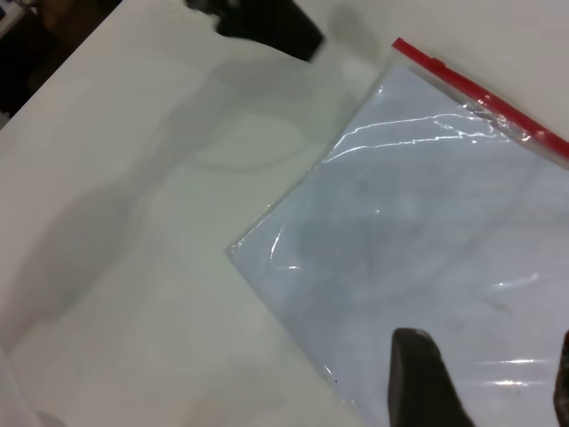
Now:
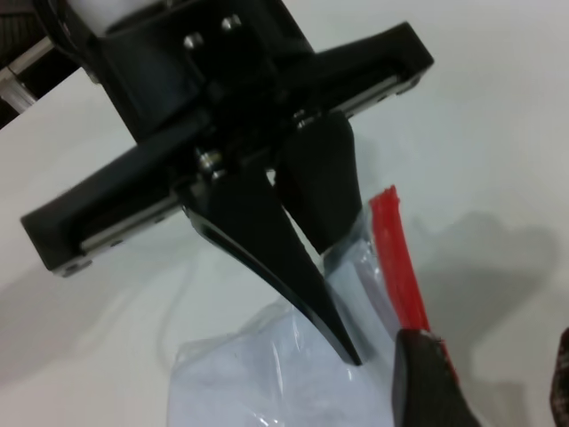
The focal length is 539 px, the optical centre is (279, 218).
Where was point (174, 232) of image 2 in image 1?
[228, 202]
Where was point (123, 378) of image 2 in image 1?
[224, 317]
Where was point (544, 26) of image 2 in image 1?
out of view
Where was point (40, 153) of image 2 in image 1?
[62, 157]
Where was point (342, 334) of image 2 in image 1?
moved
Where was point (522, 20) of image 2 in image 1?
out of view
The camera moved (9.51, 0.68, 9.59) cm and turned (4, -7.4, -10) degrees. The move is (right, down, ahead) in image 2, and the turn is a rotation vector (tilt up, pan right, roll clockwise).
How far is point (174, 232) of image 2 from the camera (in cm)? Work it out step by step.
In image 1: (228, 202)
Lens distortion: small
Corrected for the turn = (228, 202) rotated by (-4, 7.4, 10) degrees = (298, 237)
Parallax in x = 298 - 174 = 124 px
Pixels from centre = 298 - 279 = 19 px
Depth = (focal length · move right - pixels from centre · move ahead) / parallax = (539 · 9.51 - 19 · 9.59) / 124 = (5125.89 - 182.21) / 124 = 4943.68 / 124 = 39.9 cm
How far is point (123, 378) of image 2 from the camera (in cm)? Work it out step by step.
In image 1: (224, 317)
Lens distortion: small
Corrected for the turn = (224, 317) rotated by (-4, 7.4, 10) degrees = (273, 350)
Parallax in x = 273 - 123 = 150 px
Pixels from centre = 273 - 279 = -6 px
Depth = (focal length · move right - pixels from centre · move ahead) / parallax = (539 · 9.51 - (-6) · 9.59) / 150 = (5125.89 - (-57.54)) / 150 = 5183.43 / 150 = 34.6 cm
